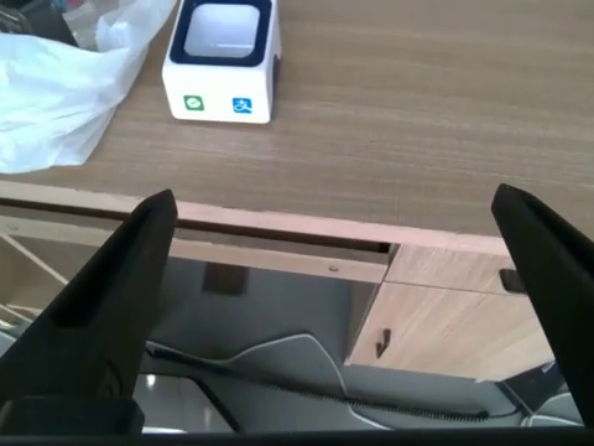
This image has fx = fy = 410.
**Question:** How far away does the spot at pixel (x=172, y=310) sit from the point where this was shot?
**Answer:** About 1.022 metres.

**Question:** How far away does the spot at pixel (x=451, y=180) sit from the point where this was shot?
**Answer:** About 0.369 metres.

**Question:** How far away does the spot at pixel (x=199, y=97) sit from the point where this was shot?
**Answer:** About 0.374 metres.

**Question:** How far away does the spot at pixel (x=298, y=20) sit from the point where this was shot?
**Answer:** About 0.478 metres.

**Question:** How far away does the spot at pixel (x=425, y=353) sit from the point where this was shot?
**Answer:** About 0.822 metres.

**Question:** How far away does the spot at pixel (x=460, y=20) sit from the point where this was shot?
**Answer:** About 0.486 metres.

